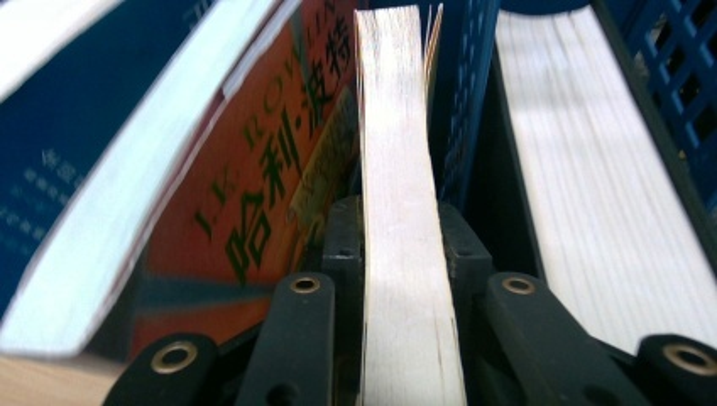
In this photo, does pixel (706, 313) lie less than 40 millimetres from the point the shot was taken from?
no
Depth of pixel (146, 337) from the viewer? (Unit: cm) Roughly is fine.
That's 6 centimetres.
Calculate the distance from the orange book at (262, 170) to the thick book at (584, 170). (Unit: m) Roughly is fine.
Best guess: 0.09 metres.
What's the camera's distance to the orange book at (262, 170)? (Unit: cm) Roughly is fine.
Roughly 11 centimetres from the viewpoint.
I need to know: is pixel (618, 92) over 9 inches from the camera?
no
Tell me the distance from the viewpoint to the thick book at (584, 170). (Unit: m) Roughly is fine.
I'd estimate 0.10 metres.
